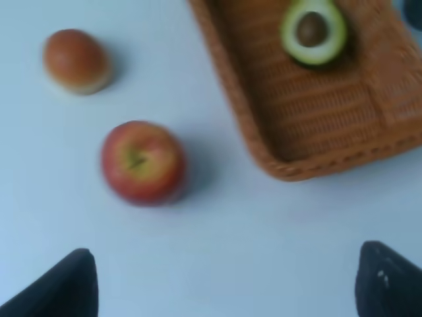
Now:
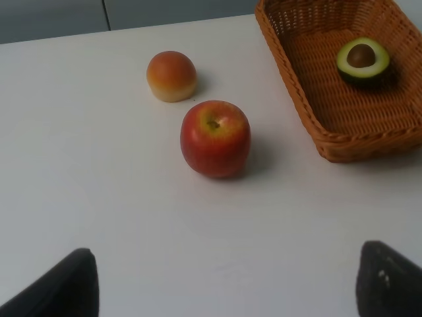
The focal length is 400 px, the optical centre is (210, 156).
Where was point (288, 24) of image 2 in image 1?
out of view
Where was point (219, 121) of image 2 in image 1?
[144, 156]
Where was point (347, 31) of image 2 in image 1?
out of view
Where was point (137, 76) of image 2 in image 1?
[33, 56]
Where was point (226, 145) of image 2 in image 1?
[156, 187]
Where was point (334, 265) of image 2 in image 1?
[283, 297]
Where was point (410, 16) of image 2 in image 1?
out of view
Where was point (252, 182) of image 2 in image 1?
[192, 203]
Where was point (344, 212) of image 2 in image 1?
[293, 230]
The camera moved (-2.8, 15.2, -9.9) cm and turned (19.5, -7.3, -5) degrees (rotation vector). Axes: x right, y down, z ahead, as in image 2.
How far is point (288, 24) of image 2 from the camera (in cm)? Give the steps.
In image 1: out of view, so can't triangulate
Estimated depth ≈ 60.8 cm
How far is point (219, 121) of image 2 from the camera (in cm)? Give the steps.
In image 1: (144, 156)
Lens distortion: small
With the camera's turn undone = (144, 156) rotated by (-19.5, 7.3, 5) degrees = (188, 293)
Disparity in y = 293 − 121 = 172 px
Pixels from centre = 293 − 156 = 137 px
Depth = (focal length × move down − pixels from centre × move ahead) / disparity = (400 × 15.2 − 137 × (-9.9)) / 172 = (6080 − (-1356.3)) / 172 = 7436.3 / 172 = 43.2 cm
